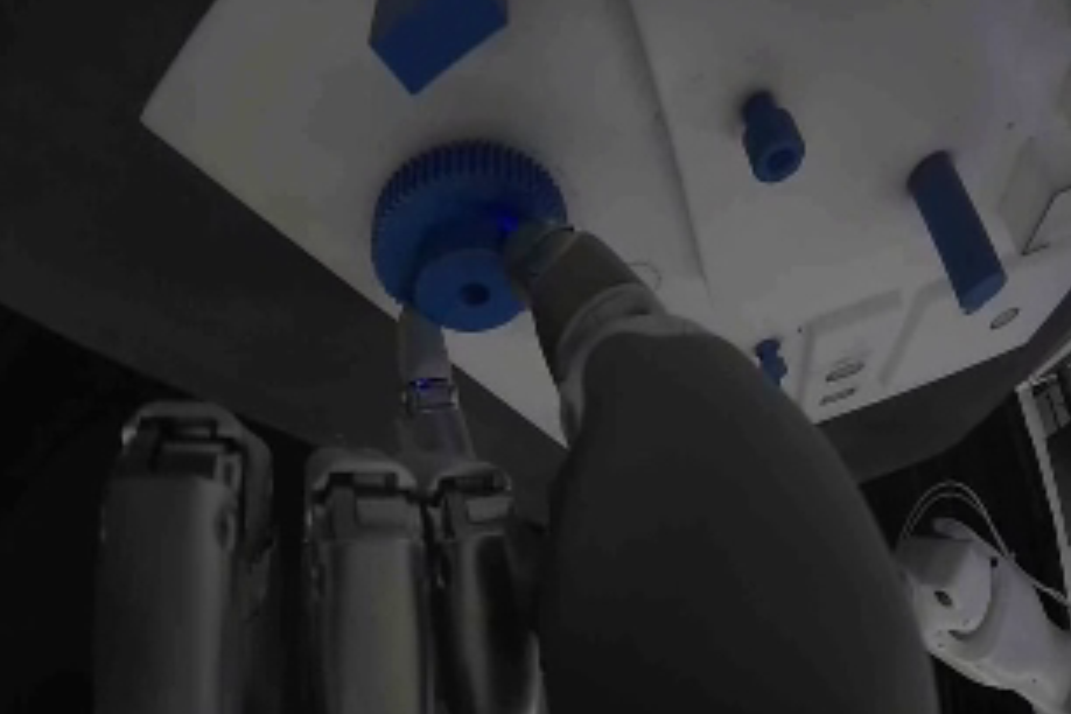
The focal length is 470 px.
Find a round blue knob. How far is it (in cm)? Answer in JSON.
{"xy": [771, 134], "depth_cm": 9.2}
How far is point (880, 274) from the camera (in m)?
0.185
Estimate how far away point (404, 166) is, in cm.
12.1
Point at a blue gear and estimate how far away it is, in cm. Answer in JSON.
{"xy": [446, 222], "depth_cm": 12.4}
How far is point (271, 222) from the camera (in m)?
0.130
